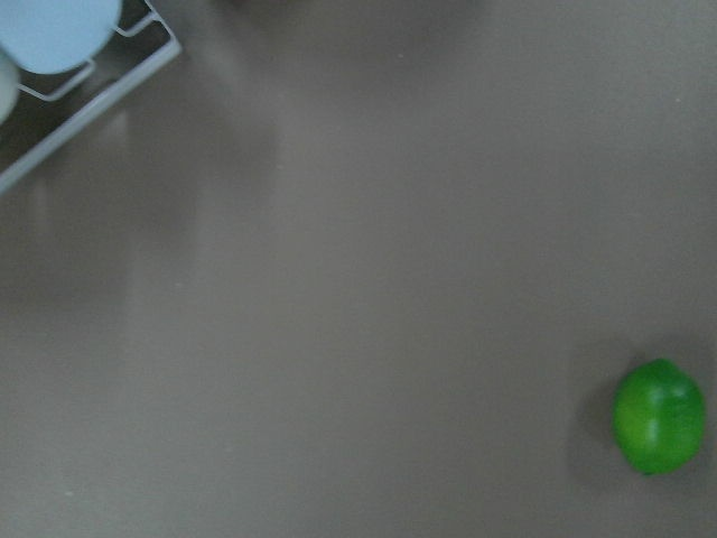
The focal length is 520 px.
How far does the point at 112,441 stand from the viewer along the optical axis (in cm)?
35.2

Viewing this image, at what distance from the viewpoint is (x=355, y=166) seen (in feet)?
1.170

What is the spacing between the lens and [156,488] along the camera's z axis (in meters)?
0.354

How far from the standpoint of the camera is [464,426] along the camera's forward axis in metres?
0.366

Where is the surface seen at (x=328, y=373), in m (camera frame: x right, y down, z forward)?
(-0.021, 0.070, 0.361)

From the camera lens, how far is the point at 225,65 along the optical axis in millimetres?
356

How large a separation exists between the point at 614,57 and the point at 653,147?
0.068 metres

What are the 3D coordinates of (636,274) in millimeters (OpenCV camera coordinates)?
(193, 1, 362)

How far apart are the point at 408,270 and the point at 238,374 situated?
13.7 cm

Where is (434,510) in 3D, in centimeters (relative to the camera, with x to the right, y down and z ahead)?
(5.3, 16.8, 36.6)

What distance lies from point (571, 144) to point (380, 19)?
0.515 feet

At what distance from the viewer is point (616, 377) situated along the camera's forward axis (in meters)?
0.364

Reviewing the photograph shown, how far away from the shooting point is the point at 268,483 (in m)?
0.360

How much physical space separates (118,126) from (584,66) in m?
0.323

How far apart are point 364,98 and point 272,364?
0.193 metres

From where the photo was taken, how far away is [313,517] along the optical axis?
36.2 cm

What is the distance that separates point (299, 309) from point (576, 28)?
272 millimetres

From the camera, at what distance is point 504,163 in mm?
360
